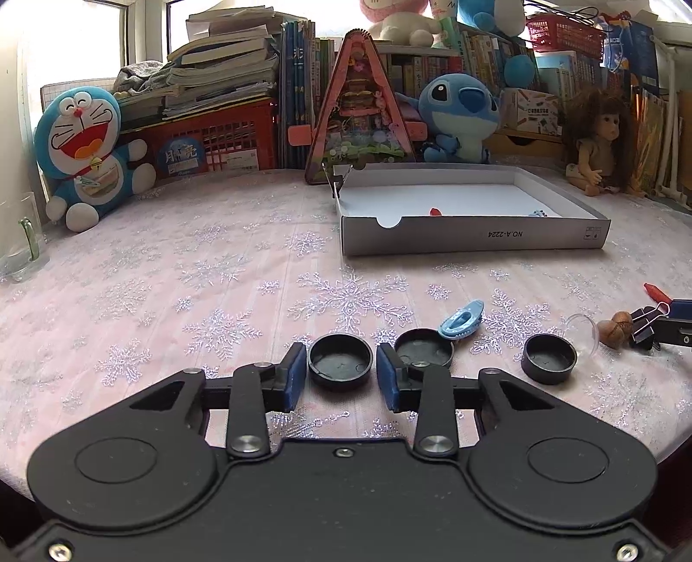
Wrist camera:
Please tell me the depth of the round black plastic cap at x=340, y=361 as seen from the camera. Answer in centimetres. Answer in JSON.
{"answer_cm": 16.3}
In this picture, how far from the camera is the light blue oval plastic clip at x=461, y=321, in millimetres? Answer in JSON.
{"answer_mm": 189}
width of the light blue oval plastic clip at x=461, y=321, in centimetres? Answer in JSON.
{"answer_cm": 1.7}
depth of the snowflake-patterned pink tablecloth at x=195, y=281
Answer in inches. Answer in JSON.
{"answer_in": 9.8}
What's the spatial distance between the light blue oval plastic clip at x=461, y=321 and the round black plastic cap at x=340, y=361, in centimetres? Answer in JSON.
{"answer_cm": 8.0}
